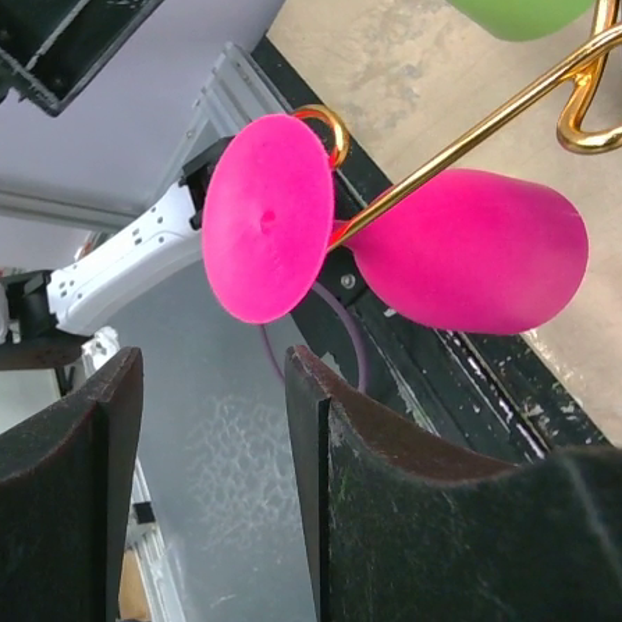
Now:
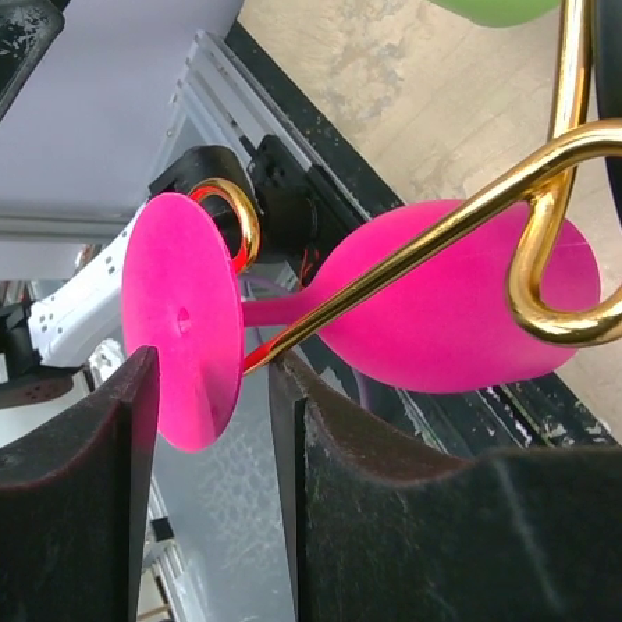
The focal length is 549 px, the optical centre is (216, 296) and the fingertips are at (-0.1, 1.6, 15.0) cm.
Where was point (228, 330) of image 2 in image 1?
[314, 223]
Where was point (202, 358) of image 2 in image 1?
[284, 247]
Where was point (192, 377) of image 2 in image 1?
[276, 261]
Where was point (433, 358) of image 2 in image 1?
[450, 296]
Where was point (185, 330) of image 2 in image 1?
[268, 229]
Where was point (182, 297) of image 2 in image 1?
[273, 199]
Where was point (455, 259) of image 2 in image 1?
[478, 207]
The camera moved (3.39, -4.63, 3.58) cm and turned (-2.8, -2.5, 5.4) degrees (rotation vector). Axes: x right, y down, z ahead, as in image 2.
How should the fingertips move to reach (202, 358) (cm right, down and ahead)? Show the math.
Same point in image 1: (284, 247)
Lens distortion: small
With the camera's turn undone = (284, 247) rotated by (2.8, 2.5, -5.4) degrees = (303, 212)
Shift in y = 212 - 358 = -146 px
Pixels from centre = 212 - 296 = -84 px
Depth = (focal length * move down - pixels from centre * move ahead) / shift = (549 * (-4.63) - (-84) * 3.58) / (-146) = (-2541.87 - (-300.72)) / (-146) = -2241.15 / (-146) = 15.4 cm
Right of the camera = (x - centre x) * depth / focal length = (202 - 216) * 15.4 / 549 = -0.4 cm
Down from the camera = (y - centre y) * depth / focal length = (358 - 296) * 15.4 / 549 = 1.7 cm
Offset = (right, down, depth) - fingertips = (-0.4, 1.7, 15.4) - (-0.1, 1.6, 15.0) = (-0.3, 0.1, 0.4) cm
Would the fingertips close on that exact spot? yes
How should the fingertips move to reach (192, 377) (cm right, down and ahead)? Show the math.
Same point in image 1: (276, 261)
Lens distortion: small
With the camera's turn undone = (276, 261) rotated by (2.8, 2.5, -5.4) degrees = (296, 227)
Shift in y = 227 - 377 = -150 px
Pixels from centre = 227 - 296 = -69 px
Depth = (focal length * move down - pixels from centre * move ahead) / shift = (549 * (-4.63) - (-69) * 3.58) / (-150) = (-2541.87 - (-247.02)) / (-150) = -2294.85 / (-150) = 15.3 cm
Right of the camera = (x - centre x) * depth / focal length = (192 - 216) * 15.3 / 549 = -0.7 cm
Down from the camera = (y - centre y) * depth / focal length = (377 - 296) * 15.3 / 549 = 2.3 cm
Offset = (right, down, depth) - fingertips = (-0.7, 2.3, 15.3) - (-0.1, 1.6, 15.0) = (-0.6, 0.7, 0.3) cm
Would the fingertips close on that exact spot? yes
